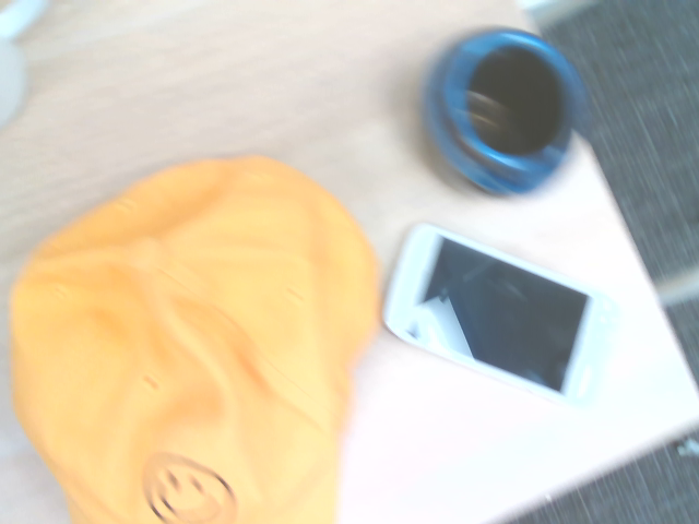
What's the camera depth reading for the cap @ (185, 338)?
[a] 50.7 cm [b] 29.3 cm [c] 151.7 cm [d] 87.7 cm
b
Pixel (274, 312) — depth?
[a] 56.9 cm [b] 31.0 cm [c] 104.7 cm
b
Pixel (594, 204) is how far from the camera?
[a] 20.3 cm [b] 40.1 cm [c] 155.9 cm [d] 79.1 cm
b
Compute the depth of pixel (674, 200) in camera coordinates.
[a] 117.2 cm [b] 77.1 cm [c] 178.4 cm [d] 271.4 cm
a
